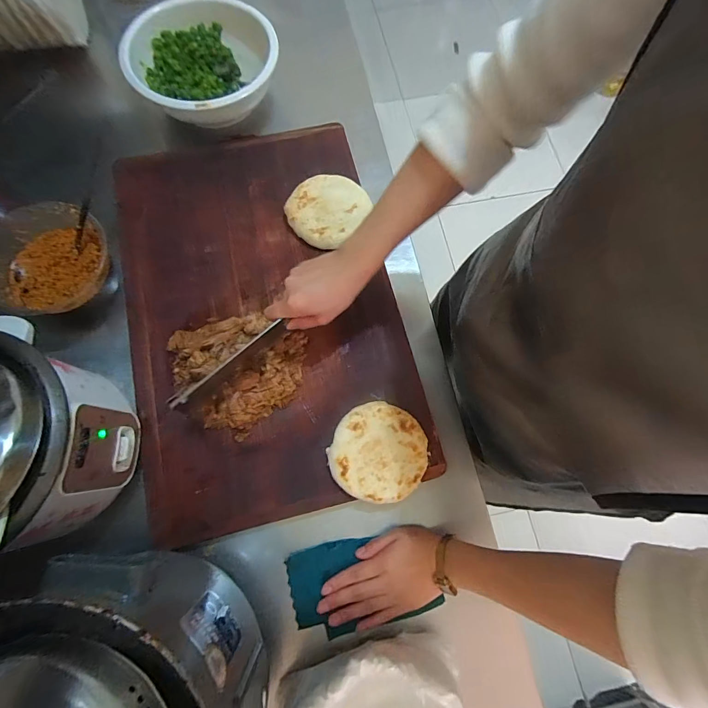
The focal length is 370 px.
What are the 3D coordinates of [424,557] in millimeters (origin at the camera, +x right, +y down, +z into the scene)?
(85, 243, 444)

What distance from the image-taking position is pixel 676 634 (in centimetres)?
21.8

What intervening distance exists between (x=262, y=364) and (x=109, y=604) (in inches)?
11.29

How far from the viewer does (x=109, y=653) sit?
0.245m

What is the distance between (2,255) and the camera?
513mm

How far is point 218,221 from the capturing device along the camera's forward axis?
57.4 centimetres

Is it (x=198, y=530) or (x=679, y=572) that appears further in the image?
(x=198, y=530)

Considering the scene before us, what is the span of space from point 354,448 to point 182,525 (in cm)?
22.8

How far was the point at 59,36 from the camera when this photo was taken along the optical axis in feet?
2.100

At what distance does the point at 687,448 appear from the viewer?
0.589 ft

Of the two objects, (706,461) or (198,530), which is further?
(198,530)

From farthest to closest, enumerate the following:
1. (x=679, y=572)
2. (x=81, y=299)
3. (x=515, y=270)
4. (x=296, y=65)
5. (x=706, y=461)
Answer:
(x=296, y=65) → (x=81, y=299) → (x=515, y=270) → (x=679, y=572) → (x=706, y=461)

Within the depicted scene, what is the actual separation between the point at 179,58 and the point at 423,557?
86.4cm

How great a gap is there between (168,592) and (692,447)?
402 mm

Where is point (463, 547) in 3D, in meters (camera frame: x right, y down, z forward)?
(0.125, 0.221, 0.424)

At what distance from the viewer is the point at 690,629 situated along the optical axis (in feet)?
0.699

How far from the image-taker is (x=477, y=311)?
389mm

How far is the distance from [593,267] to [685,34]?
0.108 metres

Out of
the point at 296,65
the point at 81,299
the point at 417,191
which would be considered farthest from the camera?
the point at 296,65

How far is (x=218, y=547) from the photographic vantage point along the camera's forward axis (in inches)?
18.78

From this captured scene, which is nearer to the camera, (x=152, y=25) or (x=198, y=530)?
(x=198, y=530)

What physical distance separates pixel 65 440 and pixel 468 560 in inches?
16.33

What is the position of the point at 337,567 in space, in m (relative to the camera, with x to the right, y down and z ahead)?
(-0.021, 0.265, 0.461)
